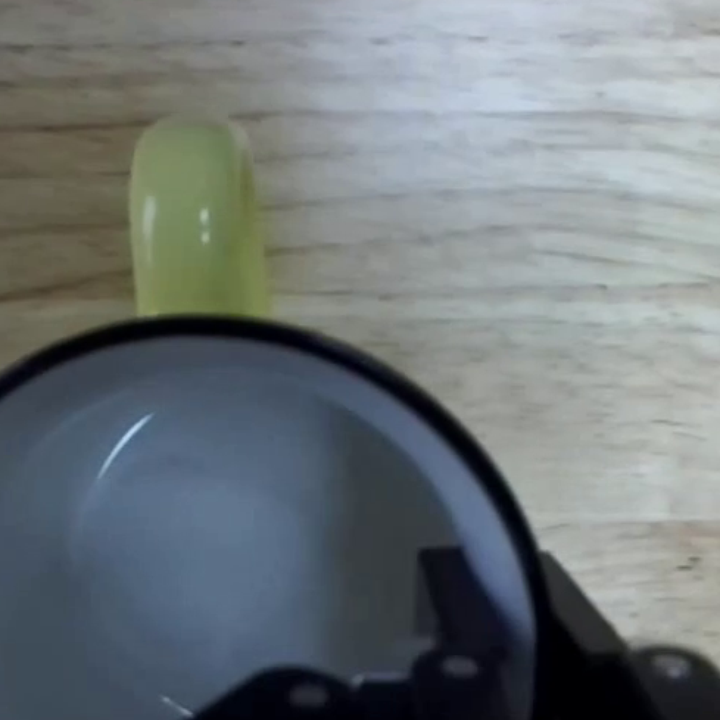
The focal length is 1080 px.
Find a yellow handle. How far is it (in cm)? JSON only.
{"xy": [198, 245], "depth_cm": 15.3}
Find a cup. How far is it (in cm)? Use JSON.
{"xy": [164, 510], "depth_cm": 19.2}
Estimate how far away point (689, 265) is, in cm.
22.9
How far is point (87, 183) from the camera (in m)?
0.22
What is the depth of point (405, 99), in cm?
22.3
